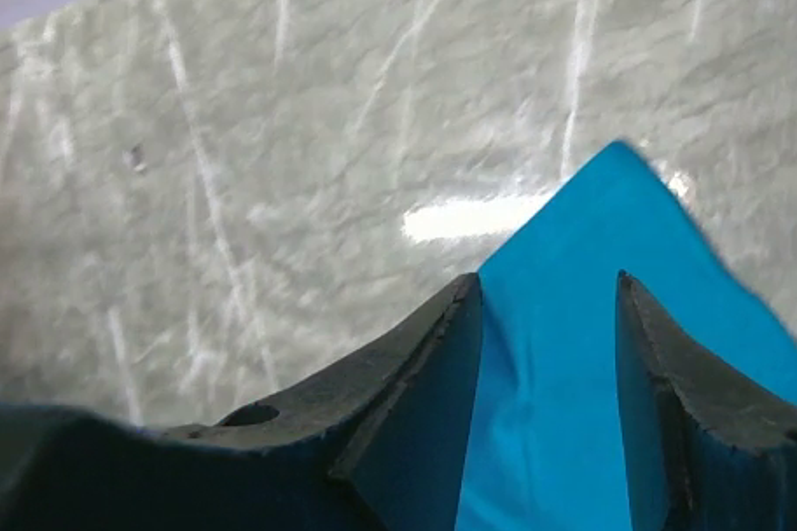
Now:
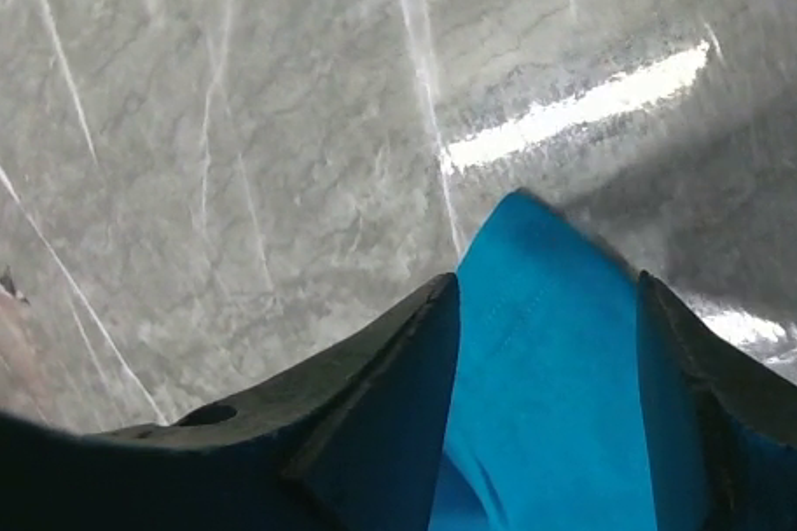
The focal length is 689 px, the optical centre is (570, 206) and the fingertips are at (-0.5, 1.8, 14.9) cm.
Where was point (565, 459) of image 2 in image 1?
[597, 340]
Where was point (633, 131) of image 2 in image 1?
[710, 115]
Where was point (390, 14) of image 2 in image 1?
[567, 13]
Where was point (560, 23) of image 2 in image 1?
[681, 41]
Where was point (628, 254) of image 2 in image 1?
[685, 194]
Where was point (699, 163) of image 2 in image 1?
[747, 141]
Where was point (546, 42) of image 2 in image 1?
[668, 51]
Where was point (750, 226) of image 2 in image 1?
[770, 186]
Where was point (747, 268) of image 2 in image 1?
[761, 213]
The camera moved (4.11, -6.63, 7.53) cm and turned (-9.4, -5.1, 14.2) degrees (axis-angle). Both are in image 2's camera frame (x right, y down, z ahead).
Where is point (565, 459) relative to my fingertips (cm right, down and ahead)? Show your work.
Match in image 1: (597, 340)
Lens distortion: small
Corrected for the turn = (597, 340) rotated by (9.4, 5.1, -14.2) degrees = (675, 209)
Shift in y = 209 − 459 = -250 px
Pixels from centre = 209 − 206 = 3 px
Depth = (focal length × move down − pixels from centre × move ahead) ÷ shift = (689 × (-6.63) − 3 × 7.53) ÷ (-250) = (-4568.07 − 22.59) ÷ (-250) = -4590.66 ÷ (-250) = 18.4 cm
Right of the camera = (x − centre x) × depth ÷ focal length = (565 − 570) × 18.4 ÷ 689 = -0.1 cm
Down from the camera = (y − centre y) × depth ÷ focal length = (459 − 206) × 18.4 ÷ 689 = 6.8 cm
Offset = (right, down, depth) − fingertips = (-0.1, 6.8, 18.4) − (-0.5, 1.8, 14.9) = (0.4, 5.0, 3.5) cm
Would the fingertips close on that exact spot? no
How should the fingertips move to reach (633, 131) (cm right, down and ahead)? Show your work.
Match in image 1: (710, 115)
Lens distortion: small
Corrected for the turn = (710, 115) rotated by (9.4, 5.1, -14.2) degrees = (739, -48)
Shift in y = -48 − 131 = -179 px
Pixels from centre = -48 − 206 = -254 px
Depth = (focal length × move down − pixels from centre × move ahead) ÷ shift = (689 × (-6.63) − (-254) × 7.53) ÷ (-179) = (-4568.07 − (-1912.62)) ÷ (-179) = -2655.45 ÷ (-179) = 14.8 cm
Right of the camera = (x − centre x) × depth ÷ focal length = (633 − 570) × 14.8 ÷ 689 = 1.4 cm
Down from the camera = (y − centre y) × depth ÷ focal length = (131 − 206) × 14.8 ÷ 689 = -1.6 cm
Offset = (right, down, depth) − fingertips = (1.4, -1.6, 14.8) − (-0.5, 1.8, 14.9) = (1.9, -3.4, -0.1) cm
Would the fingertips close on that exact spot? no
